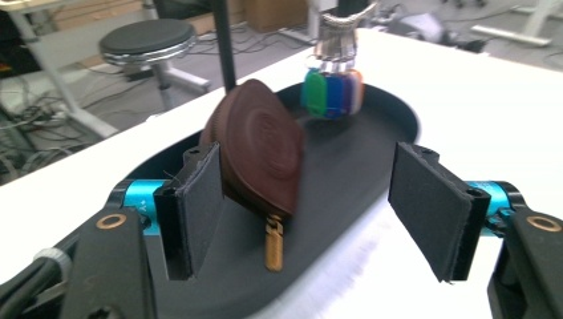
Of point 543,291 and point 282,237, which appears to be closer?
point 543,291

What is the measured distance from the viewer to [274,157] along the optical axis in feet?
0.713

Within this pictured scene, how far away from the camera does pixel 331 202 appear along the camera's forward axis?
0.775 feet

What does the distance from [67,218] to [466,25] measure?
114.29 inches

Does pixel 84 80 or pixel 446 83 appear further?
pixel 84 80

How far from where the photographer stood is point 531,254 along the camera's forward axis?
0.187 feet

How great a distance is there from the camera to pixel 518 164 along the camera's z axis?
260 mm

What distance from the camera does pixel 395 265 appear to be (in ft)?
0.640

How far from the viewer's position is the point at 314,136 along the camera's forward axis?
30.4 cm

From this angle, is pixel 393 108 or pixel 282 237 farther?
pixel 393 108

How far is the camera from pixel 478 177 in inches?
9.87

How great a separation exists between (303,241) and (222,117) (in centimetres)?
10.5

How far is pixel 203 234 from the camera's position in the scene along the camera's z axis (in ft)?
0.286

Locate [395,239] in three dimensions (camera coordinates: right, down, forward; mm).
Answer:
(83, 58, 209)

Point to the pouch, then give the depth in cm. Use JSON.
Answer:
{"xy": [262, 153], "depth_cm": 20.7}

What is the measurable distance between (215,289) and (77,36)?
166.7 cm

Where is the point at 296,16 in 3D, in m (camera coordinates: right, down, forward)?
(0.129, -1.219, 2.450)

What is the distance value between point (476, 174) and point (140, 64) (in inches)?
36.93
